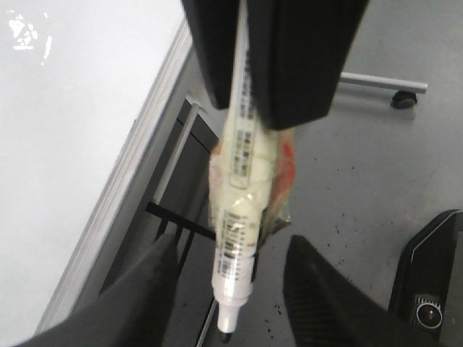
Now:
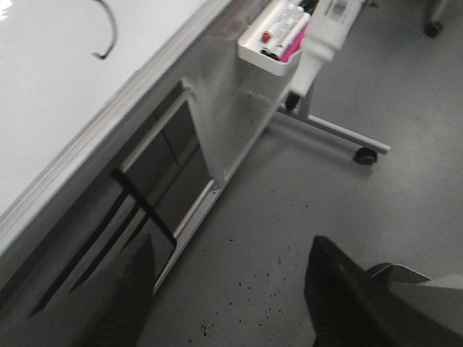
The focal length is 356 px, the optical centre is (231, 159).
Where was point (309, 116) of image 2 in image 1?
hidden
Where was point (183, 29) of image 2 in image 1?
[172, 58]
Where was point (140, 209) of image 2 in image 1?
[184, 229]
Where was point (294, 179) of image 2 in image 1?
[332, 143]
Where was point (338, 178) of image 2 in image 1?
[379, 130]
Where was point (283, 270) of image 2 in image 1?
[343, 236]
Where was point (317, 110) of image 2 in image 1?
hidden
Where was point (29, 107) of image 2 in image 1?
[48, 188]
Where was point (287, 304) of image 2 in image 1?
[355, 269]
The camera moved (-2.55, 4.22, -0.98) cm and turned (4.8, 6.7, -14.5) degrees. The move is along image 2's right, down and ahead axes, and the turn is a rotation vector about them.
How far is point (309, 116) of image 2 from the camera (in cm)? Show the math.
Same point in image 1: hidden, so can't triangulate
Depth by eye ≈ 117.1 cm
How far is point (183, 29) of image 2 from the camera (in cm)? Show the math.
Same point in image 1: (172, 58)
Lens distortion: small
Corrected for the turn = (172, 58) rotated by (-4.8, -6.7, 14.5) degrees = (154, 71)
Shift in y = 71 - 29 = 42 px
Pixels from centre = 71 - 159 = -88 px
Depth = (focal length · move down - pixels from centre · move ahead) / shift = (356 · 4.22 - (-88) · (-0.98)) / 42 = (1502.32 - 86.24) / 42 = 1416.08 / 42 = 33.7 cm
